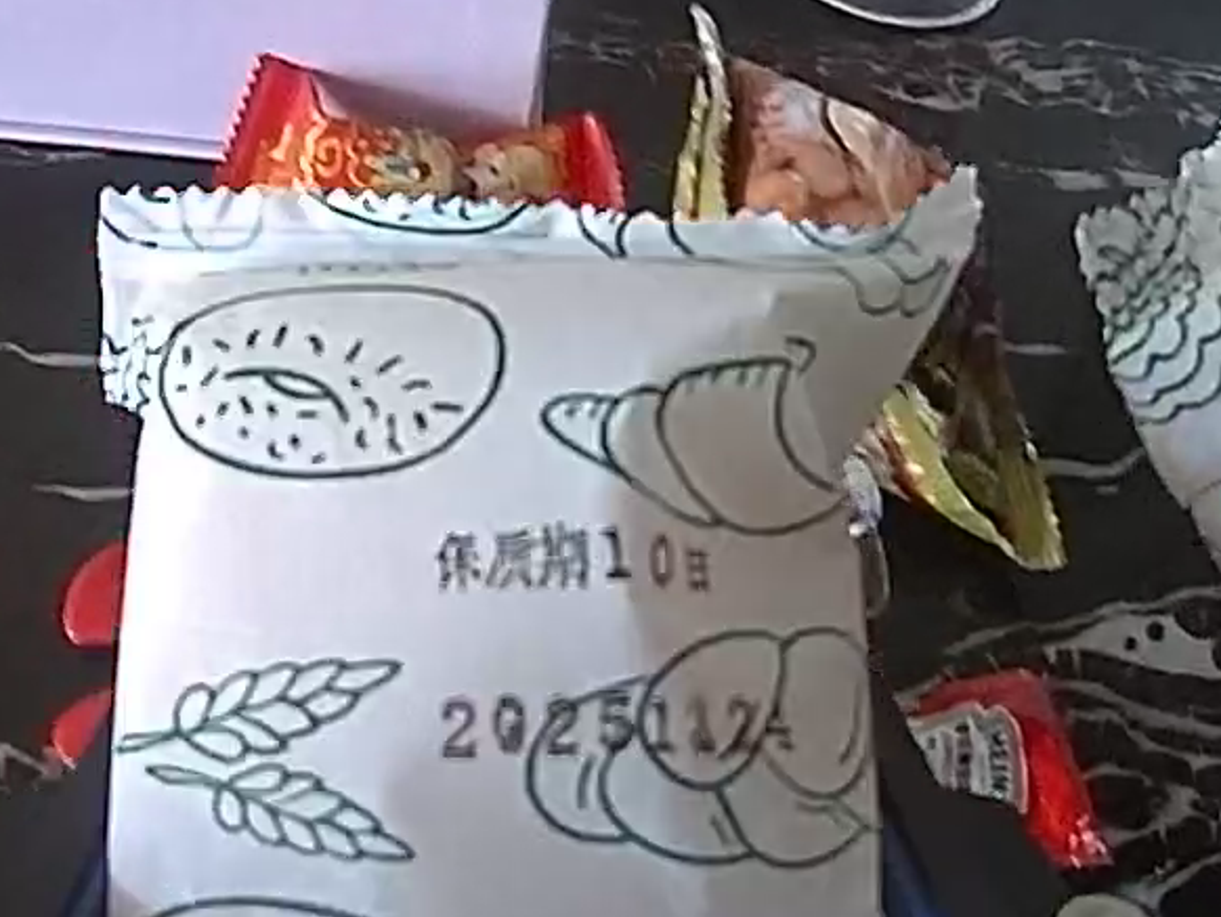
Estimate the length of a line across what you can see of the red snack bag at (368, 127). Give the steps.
True size ≈ 7.6 cm
Edge pixels: (236, 120), (611, 142)
Size in pixels = sqrt((611 - 236)^2 + (142 - 120)^2) = 376 px
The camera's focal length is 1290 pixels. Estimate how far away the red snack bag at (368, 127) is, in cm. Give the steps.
Depth = focal length * true size / size in pixels = 1290 * 7.6 / 376 = 26.1 cm
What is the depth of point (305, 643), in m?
0.086
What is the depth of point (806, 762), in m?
0.085
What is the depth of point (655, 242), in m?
0.103
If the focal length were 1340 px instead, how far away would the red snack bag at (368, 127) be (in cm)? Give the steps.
Depth = focal length * true size / size in pixels = 1340 * 7.6 / 376 = 27.1 cm
